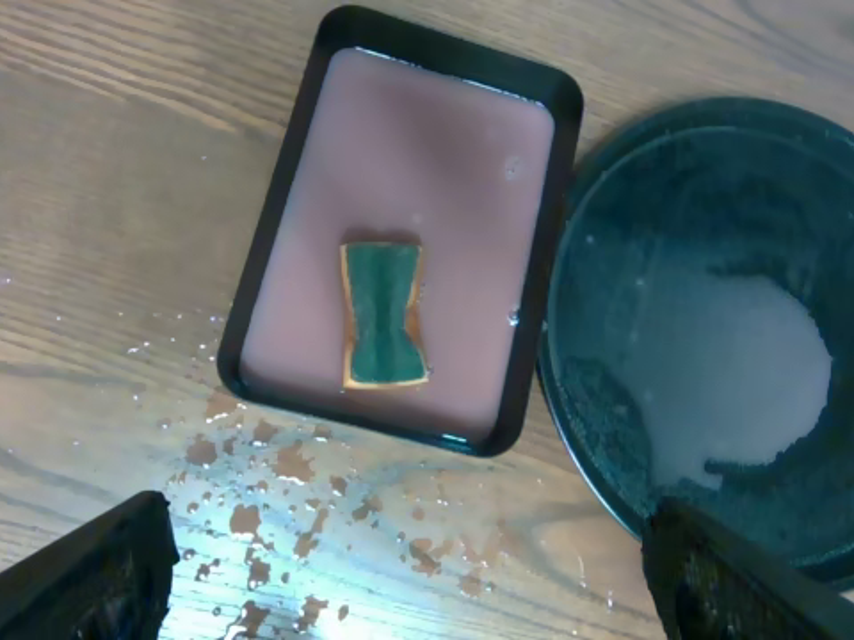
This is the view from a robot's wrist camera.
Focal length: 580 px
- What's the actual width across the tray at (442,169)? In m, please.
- Somewhere near 0.199 m.
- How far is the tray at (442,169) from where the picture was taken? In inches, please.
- That's 16.1 in.
